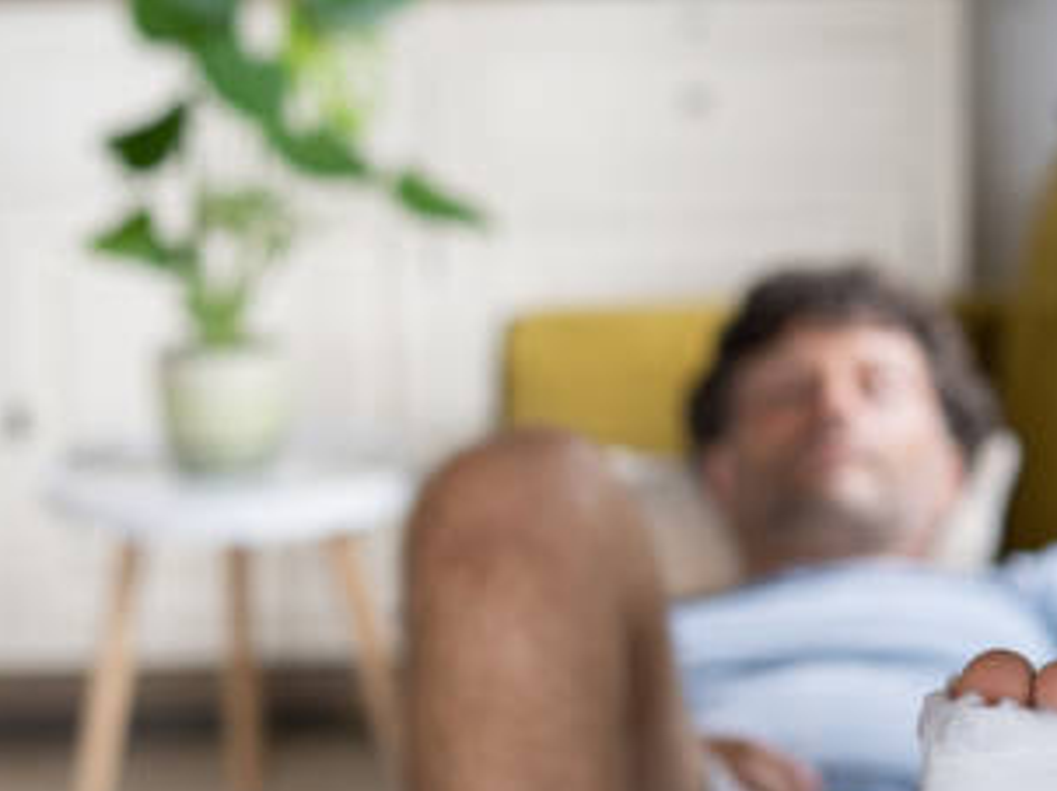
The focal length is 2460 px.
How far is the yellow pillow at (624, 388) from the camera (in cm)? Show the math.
Opposite edges: (499, 364), (705, 364)
Actual size ≈ 21.5 cm
Size in pixels = 705 - 499 = 206 px
Depth = focal length × actual size / size in pixels = 2460 × 21.5 / 206 = 256.7 cm
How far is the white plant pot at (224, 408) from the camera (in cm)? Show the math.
Opposite edges: (223, 346), (223, 474)
Actual size ≈ 13.5 cm
Size in pixels = 474 - 346 = 128 px
Depth = focal length × actual size / size in pixels = 2460 × 13.5 / 128 = 259.5 cm
